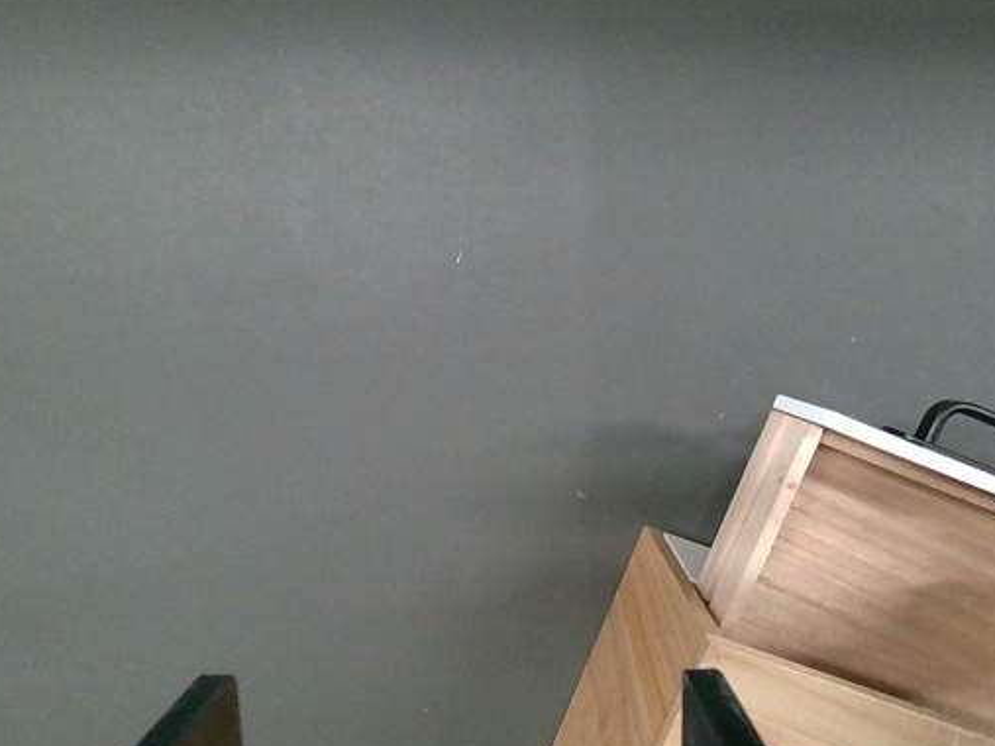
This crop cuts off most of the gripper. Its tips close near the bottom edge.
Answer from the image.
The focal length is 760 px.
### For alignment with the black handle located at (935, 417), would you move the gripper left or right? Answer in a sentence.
The black handle located at (935, 417) is positioned to the gripper's right.

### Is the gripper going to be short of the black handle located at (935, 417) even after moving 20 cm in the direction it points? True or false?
true

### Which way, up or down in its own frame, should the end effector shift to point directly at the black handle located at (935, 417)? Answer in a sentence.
In the end effector's frame, pointing straight at the black handle located at (935, 417) requires the gripper to move up.

